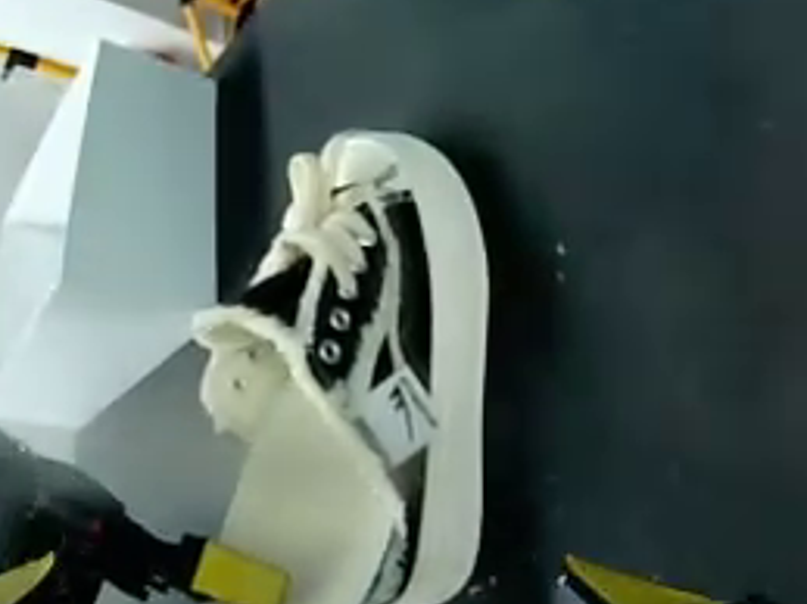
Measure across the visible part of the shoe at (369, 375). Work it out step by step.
Actual size ≈ 13.9 cm
Edges: (204, 375), (481, 375)
Size in the image = 481 - 204 = 277 px
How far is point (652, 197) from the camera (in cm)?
25.7
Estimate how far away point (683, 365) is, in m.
0.234
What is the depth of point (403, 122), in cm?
40.9
